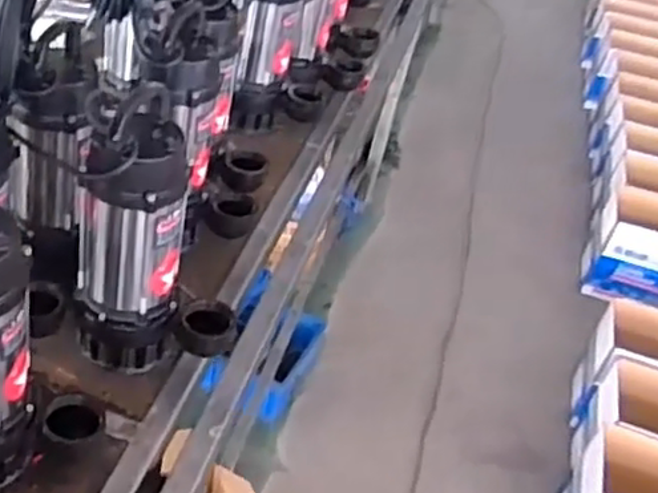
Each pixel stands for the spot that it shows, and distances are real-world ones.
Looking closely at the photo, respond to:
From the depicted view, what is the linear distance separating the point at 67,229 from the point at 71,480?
36.3cm

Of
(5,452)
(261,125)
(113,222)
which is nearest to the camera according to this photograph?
(5,452)

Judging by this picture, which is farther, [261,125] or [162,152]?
[261,125]

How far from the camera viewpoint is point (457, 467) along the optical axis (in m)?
2.125

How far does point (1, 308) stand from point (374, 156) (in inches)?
84.18

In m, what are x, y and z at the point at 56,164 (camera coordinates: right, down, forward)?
(-0.378, -0.115, 1.072)

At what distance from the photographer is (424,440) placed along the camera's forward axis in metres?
2.170

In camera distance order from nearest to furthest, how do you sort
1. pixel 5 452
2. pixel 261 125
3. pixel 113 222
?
pixel 5 452, pixel 113 222, pixel 261 125

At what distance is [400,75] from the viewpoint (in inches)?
100.96

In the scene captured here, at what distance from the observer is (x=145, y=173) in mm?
900

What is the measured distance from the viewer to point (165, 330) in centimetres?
108.4

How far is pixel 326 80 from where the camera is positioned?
1.764m

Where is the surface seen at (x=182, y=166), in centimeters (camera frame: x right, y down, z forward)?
(-17.5, -9.4, 94.6)

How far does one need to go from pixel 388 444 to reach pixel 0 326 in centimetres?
151.1

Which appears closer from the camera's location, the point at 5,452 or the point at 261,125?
the point at 5,452

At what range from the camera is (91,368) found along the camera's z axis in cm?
106.3

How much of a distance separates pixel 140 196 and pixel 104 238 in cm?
9.7

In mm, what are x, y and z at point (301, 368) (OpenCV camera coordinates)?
(-87, 324, 2190)

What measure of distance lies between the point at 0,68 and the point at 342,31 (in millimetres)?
1119

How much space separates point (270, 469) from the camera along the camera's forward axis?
6.524 ft

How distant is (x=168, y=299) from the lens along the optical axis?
1.050 m

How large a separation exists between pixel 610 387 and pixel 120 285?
5.142ft

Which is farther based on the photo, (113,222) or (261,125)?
(261,125)
